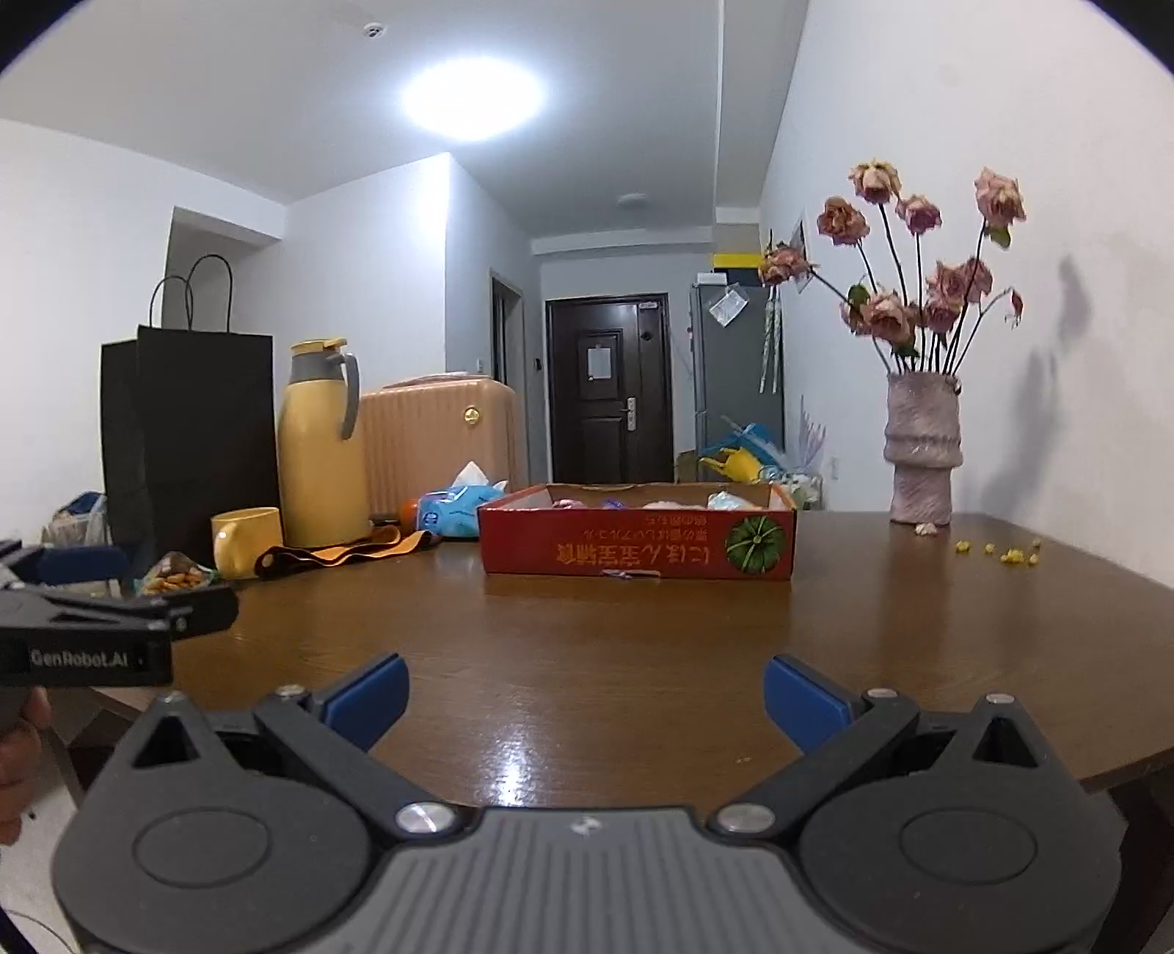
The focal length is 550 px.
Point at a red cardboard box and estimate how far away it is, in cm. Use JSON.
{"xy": [637, 547], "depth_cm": 53.7}
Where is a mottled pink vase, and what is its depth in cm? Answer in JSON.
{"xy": [923, 448], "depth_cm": 71.5}
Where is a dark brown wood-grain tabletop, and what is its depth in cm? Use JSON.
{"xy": [661, 661], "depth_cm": 35.3}
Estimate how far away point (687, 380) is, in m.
4.899
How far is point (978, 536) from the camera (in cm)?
64.1
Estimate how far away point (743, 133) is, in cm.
236.6
